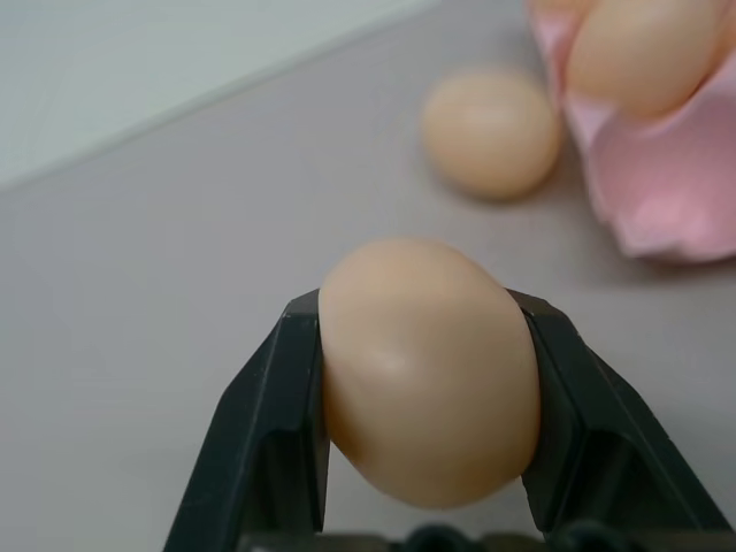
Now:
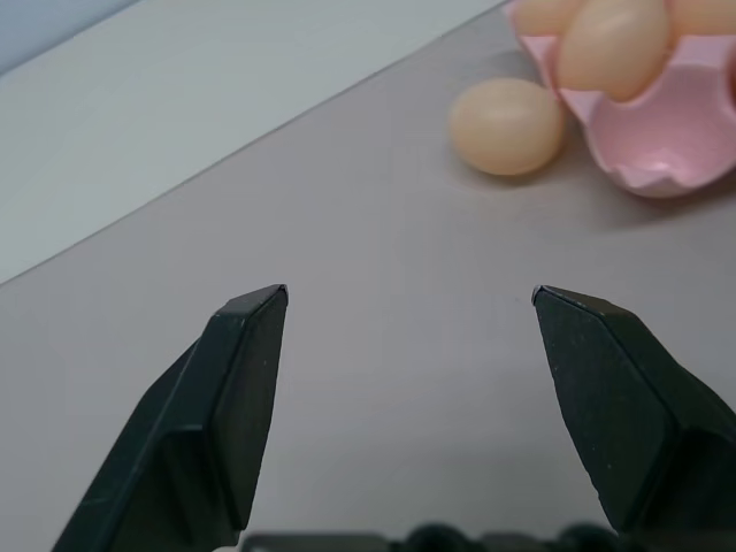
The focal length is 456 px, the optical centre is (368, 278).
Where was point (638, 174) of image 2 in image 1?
[641, 231]
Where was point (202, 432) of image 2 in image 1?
on the gripper
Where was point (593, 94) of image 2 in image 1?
[604, 112]
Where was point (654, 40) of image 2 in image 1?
[696, 51]
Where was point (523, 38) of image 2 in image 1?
[537, 15]
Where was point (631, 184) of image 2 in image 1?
[631, 243]
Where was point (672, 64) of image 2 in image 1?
[708, 88]
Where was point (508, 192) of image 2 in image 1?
[482, 215]
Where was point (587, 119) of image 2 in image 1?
[589, 144]
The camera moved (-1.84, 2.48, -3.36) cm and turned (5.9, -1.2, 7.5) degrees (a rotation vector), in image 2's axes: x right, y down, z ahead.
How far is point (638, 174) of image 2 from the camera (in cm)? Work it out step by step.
In image 1: (641, 231)
Lens distortion: small
With the camera's turn undone = (641, 231) rotated by (-5.9, 1.2, -7.5) degrees = (646, 242)
Parallax in y = 242 - 174 = 68 px
Pixels from centre = 242 - 278 = -36 px
Depth = (focal length * move down - pixels from centre * move ahead) / parallax = (456 * 2.48 - (-36) * (-3.36)) / 68 = (1130.88 - 120.96) / 68 = 1009.92 / 68 = 14.9 cm
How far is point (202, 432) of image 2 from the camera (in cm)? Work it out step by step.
In image 1: it moves with the camera, so can't triangulate
Estimated depth ~ 5.9 cm
